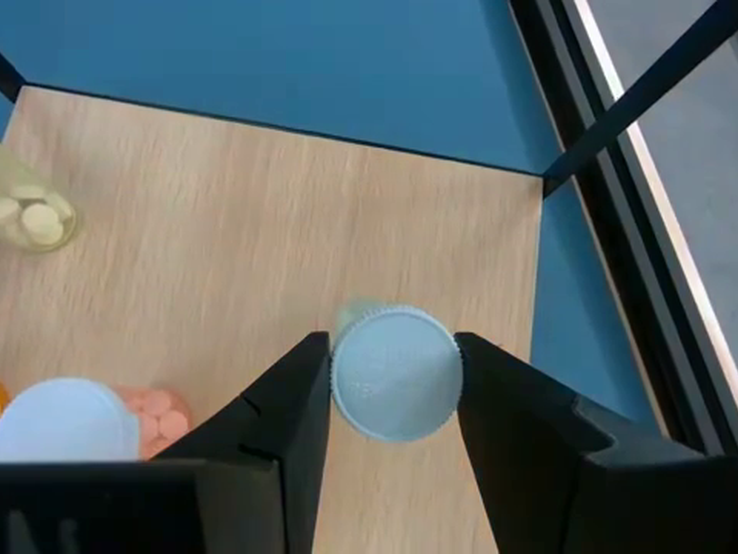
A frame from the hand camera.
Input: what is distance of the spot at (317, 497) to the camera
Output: 8.6 centimetres
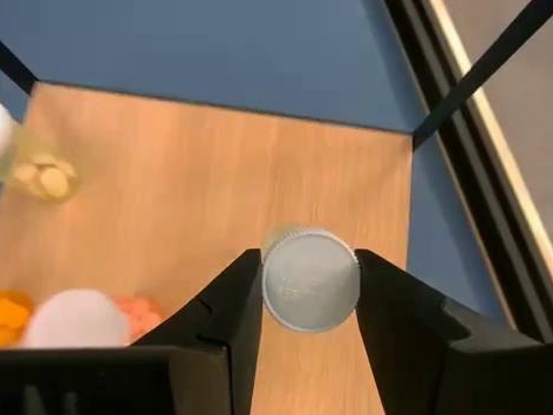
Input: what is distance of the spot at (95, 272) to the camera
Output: 17.1 centimetres
